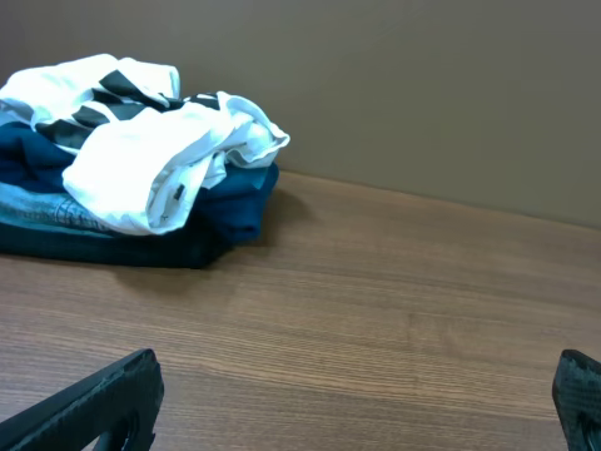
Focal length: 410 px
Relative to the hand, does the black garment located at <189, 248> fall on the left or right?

Left!

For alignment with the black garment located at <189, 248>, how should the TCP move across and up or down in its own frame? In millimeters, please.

It's 156 mm left and 108 mm down.

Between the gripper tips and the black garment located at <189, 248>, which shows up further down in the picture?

The gripper tips are further down in the picture.

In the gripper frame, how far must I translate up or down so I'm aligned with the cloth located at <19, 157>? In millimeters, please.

Move the gripper 26 mm down.

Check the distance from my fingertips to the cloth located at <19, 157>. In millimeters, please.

Around 393 mm, I'd say.

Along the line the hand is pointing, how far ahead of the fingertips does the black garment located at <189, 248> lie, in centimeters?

25.1 cm in the pointing direction.

